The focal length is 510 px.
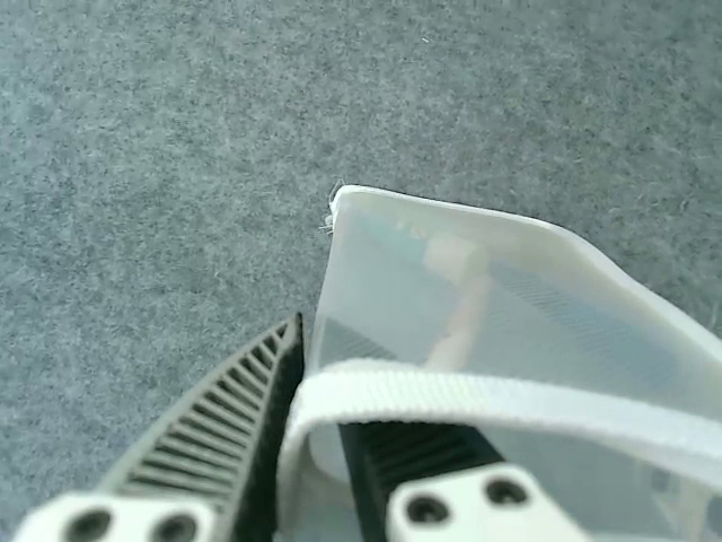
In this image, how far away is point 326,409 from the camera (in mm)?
93

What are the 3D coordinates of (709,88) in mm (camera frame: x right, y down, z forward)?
(200, -107, 292)

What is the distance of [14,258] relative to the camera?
0.257 meters

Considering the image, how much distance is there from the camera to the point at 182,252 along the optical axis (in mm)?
262

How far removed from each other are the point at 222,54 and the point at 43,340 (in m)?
0.175

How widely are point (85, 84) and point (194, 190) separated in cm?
8.4

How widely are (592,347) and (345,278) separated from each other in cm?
12.8

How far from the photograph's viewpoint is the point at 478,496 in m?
0.069

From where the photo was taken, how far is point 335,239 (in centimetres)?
26.7

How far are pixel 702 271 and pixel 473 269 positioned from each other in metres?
0.124

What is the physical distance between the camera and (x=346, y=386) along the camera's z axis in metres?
0.095

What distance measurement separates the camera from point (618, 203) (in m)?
0.277

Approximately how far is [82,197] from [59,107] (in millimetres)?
52

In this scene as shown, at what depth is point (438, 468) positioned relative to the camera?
0.079 metres

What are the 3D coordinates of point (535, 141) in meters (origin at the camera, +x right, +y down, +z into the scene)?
(0.096, -0.073, 0.281)

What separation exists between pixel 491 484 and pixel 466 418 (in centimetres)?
1.4

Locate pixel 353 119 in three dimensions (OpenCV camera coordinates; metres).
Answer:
(-0.004, -0.085, 0.278)

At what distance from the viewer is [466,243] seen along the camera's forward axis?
266mm
